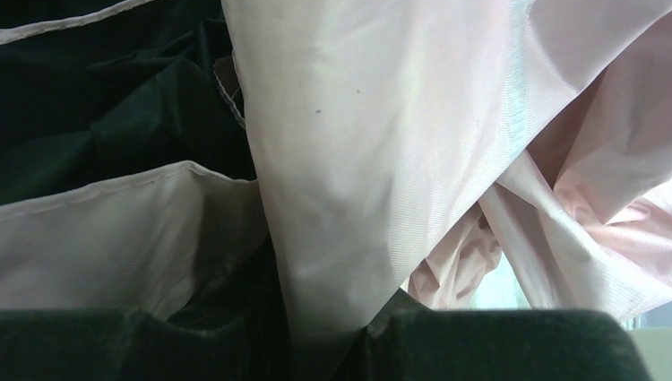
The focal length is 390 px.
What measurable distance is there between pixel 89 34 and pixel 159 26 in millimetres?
21

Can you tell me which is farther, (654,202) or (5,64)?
(654,202)

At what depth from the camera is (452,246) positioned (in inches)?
6.12

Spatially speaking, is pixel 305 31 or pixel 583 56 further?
pixel 583 56

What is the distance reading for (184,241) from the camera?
0.117 meters

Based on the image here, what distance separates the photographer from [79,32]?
0.118 meters

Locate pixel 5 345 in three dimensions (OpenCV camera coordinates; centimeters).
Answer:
(-2.7, 1.3, 3.1)

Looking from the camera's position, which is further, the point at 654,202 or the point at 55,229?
the point at 654,202

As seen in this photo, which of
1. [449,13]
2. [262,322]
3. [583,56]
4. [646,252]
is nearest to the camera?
[262,322]

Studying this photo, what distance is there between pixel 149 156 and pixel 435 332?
115 mm

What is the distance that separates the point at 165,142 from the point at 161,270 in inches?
1.60

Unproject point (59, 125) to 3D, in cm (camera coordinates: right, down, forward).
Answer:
(-8.5, -2.0, 11.7)

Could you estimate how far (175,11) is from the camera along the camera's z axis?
0.431ft

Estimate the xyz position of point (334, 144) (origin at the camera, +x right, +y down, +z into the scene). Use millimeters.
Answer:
(0, -9, 81)

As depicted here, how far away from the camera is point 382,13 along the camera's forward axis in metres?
0.082

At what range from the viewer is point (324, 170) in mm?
81

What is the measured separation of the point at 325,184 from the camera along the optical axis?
0.266 feet

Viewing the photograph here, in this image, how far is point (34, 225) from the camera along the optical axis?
99mm

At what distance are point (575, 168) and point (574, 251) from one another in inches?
1.31

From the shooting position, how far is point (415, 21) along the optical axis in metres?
0.087

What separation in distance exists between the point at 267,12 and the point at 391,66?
0.028 metres

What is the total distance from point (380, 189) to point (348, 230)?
0.011 metres

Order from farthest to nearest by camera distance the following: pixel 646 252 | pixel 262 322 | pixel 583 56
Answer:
pixel 646 252 > pixel 583 56 > pixel 262 322
